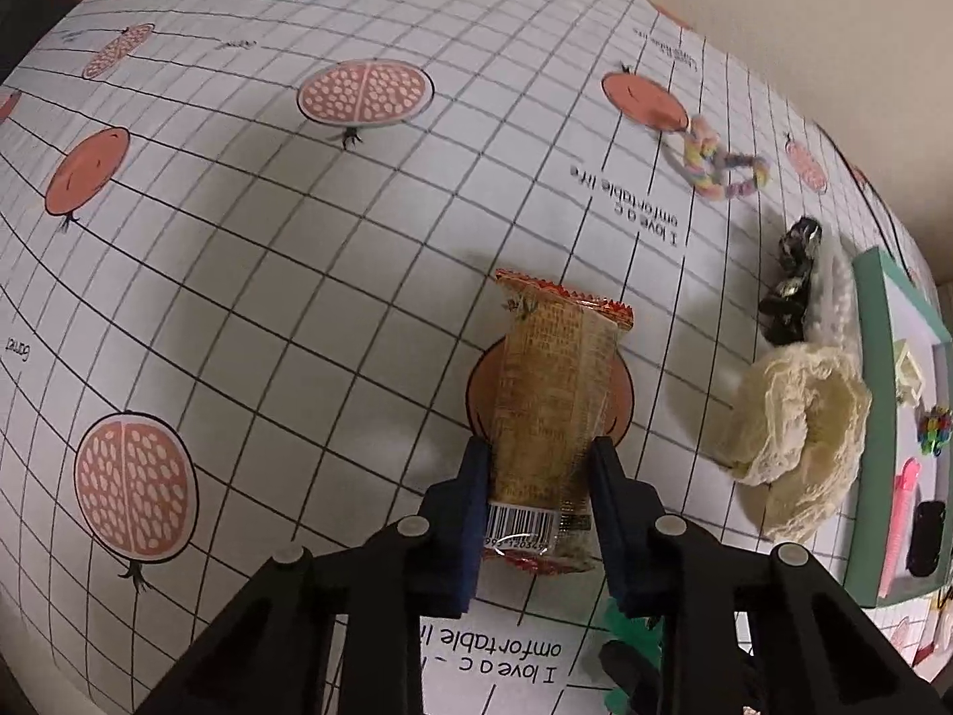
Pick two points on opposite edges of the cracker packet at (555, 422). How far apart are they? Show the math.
Real size ~ 3.4 cm
Edges: (492, 420), (604, 424)
Apparent size = sqrt((604 - 492)**2 + (424 - 420)**2) = 112 px
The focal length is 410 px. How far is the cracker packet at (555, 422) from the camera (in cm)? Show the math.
Depth = focal length * real size / apparent size = 410 * 3.4 / 112 = 12.4 cm
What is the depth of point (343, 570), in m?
0.067
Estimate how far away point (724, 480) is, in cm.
17.6
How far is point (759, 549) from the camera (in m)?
0.172
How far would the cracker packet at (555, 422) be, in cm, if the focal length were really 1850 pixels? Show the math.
Depth = focal length * real size / apparent size = 1850 * 3.4 / 112 = 56.2 cm
